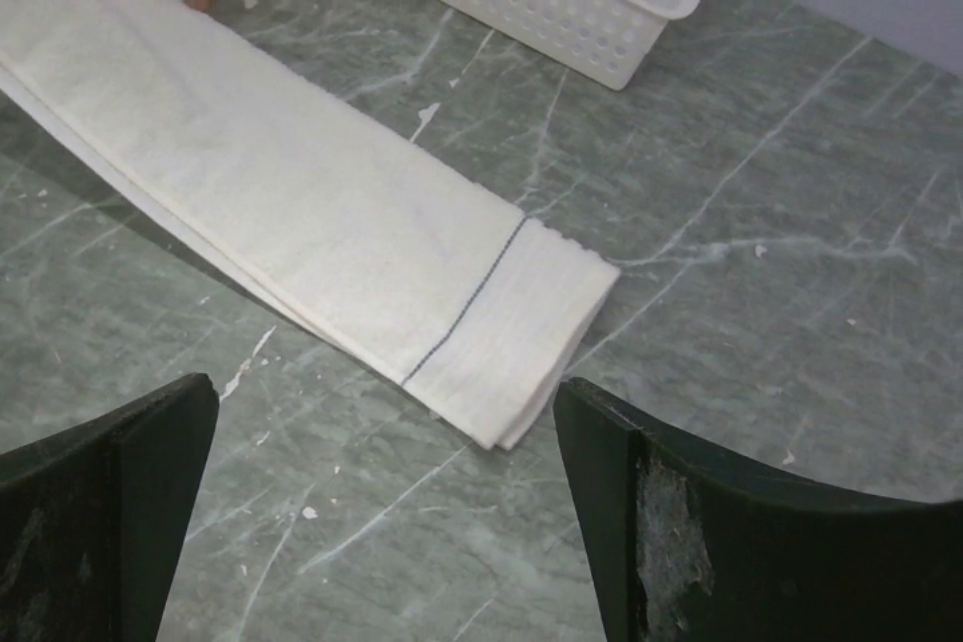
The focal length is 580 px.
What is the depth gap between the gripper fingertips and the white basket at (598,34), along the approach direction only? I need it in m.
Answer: 0.347 m.
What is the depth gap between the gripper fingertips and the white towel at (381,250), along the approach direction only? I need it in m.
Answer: 0.209 m.
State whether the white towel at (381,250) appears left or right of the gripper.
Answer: Left.
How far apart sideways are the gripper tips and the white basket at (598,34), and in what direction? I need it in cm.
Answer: Right: 14.4 cm.
